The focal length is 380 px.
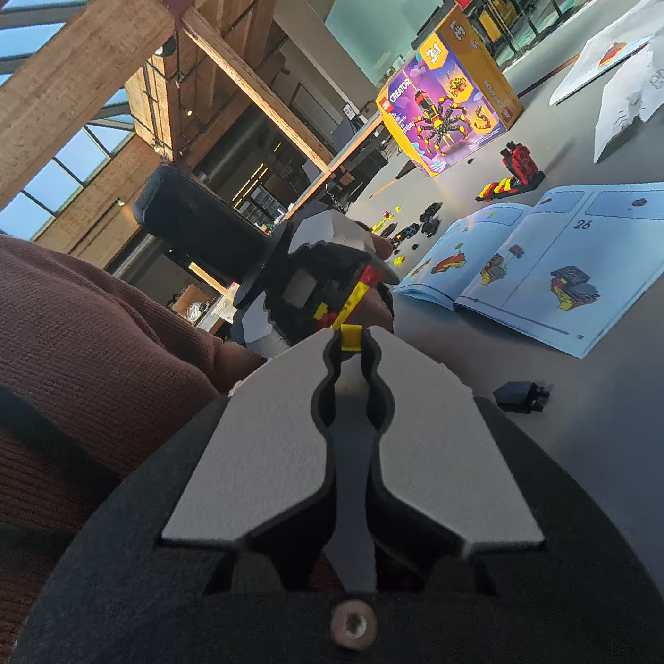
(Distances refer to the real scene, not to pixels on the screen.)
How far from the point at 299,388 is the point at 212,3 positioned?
6758mm

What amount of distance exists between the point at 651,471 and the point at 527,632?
12.2cm

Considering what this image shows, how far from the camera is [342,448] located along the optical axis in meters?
0.302

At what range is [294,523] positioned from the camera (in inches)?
2.54

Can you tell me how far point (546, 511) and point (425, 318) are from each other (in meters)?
0.279

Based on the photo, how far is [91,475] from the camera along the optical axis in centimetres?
19.9

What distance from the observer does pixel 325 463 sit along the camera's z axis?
2.94 inches

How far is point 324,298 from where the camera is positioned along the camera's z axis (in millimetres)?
172

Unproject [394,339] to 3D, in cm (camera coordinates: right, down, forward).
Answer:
(2.0, 0.3, 11.8)

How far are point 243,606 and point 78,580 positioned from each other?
0.027 m

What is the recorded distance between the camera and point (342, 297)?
0.171m

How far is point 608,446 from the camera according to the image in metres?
0.143

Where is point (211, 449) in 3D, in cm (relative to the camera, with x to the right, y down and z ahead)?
(-2.5, 2.5, 7.9)

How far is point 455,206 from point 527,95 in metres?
0.206

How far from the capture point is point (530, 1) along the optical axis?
4.106 m

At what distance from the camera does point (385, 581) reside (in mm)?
184

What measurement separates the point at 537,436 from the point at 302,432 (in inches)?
5.50

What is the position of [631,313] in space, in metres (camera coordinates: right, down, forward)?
(0.144, -0.008, 0.175)
